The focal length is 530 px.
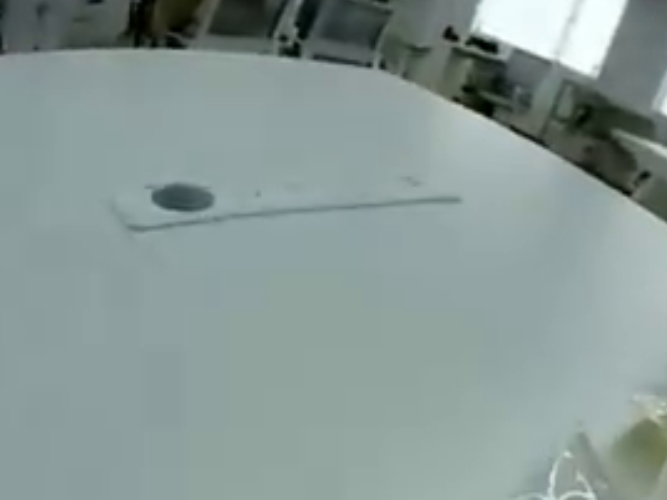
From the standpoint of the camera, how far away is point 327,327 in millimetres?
250

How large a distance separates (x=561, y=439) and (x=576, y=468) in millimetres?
18

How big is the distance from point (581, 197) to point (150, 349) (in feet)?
1.91

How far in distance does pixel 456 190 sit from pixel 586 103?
4.71m

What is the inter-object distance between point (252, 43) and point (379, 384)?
250.7 cm

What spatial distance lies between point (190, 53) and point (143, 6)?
96.82 inches

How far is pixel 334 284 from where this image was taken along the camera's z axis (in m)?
0.29

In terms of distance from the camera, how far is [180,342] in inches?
8.55

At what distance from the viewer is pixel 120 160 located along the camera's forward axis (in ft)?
1.22

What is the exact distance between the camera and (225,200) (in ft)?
1.14

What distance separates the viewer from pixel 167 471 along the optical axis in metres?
0.16

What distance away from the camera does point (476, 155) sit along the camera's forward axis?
2.089 ft

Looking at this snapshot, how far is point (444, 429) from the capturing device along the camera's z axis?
8.10 inches

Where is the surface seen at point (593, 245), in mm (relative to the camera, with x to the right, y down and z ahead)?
(252, -12, 473)

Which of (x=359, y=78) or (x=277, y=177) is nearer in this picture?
(x=277, y=177)

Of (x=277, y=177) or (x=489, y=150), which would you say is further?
(x=489, y=150)

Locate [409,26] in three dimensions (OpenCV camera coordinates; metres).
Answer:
(0.458, -1.508, 3.274)

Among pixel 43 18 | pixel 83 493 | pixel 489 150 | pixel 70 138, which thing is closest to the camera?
pixel 83 493

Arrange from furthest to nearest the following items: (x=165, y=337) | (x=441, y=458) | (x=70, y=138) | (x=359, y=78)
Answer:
(x=359, y=78) → (x=70, y=138) → (x=165, y=337) → (x=441, y=458)

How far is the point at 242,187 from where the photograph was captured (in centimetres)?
37.3

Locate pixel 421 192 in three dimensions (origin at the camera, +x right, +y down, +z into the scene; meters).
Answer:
(0.075, -0.050, 0.451)

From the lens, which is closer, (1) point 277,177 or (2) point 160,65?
(1) point 277,177

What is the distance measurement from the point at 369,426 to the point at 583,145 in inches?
194.63
